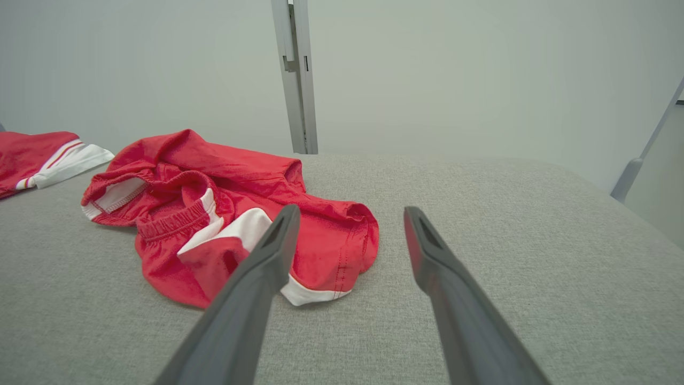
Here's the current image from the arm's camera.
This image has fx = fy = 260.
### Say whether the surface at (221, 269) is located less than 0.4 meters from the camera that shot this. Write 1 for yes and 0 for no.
1

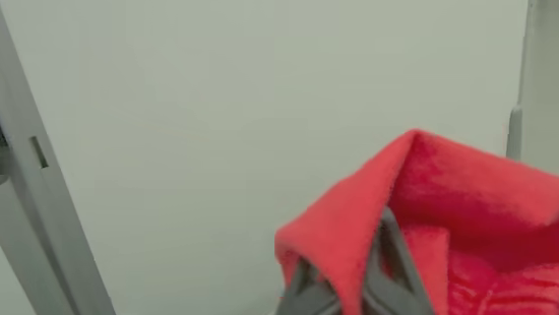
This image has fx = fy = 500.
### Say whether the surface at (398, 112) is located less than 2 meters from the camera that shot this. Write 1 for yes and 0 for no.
1

